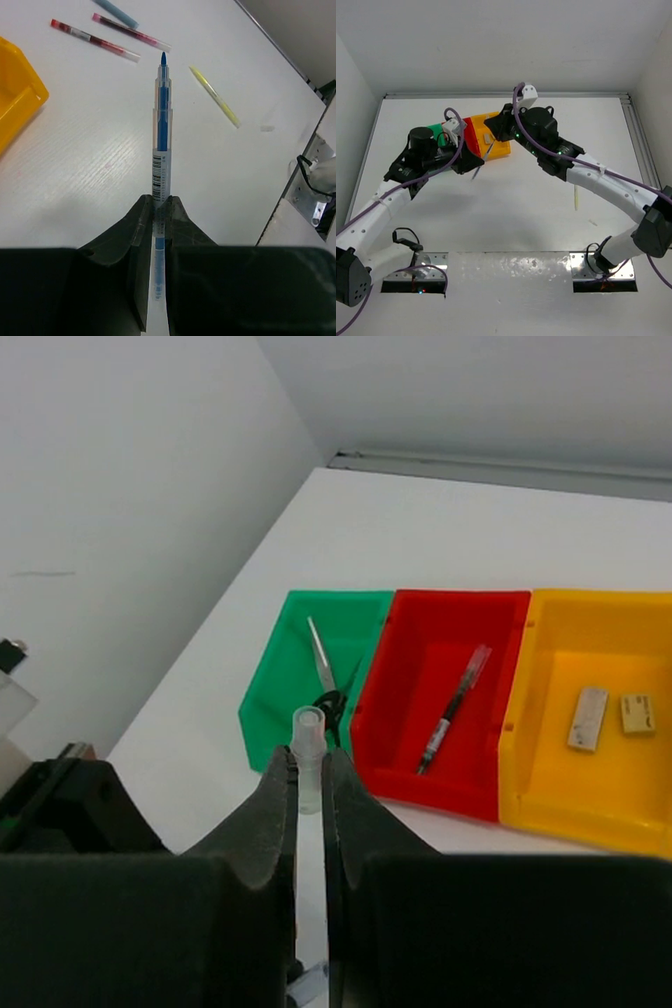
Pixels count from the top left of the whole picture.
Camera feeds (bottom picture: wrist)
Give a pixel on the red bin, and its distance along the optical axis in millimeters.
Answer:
[419,618], 514 millimeters

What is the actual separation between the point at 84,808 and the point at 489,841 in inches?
13.29

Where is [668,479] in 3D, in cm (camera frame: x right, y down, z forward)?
(33.9, -19.7, 56.8)

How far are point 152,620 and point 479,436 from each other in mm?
504

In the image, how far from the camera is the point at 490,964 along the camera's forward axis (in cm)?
3.1

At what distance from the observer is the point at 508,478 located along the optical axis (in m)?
0.67

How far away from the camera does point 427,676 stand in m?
0.54

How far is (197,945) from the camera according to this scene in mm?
34

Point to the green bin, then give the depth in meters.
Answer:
[284,638], 0.555 meters

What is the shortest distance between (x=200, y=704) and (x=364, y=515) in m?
0.32

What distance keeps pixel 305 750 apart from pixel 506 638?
1.287 feet

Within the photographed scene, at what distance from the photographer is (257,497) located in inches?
33.70

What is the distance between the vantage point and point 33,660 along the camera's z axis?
0.68 m

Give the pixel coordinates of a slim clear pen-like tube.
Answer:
(307, 740)

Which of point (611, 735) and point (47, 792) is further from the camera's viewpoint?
point (611, 735)

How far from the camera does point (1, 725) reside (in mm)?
141

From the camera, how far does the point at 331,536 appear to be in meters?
0.72

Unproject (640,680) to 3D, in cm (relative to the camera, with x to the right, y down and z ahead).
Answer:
(24.5, 0.6, 44.8)

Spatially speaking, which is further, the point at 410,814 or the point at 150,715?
the point at 150,715

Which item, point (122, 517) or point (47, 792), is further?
point (122, 517)
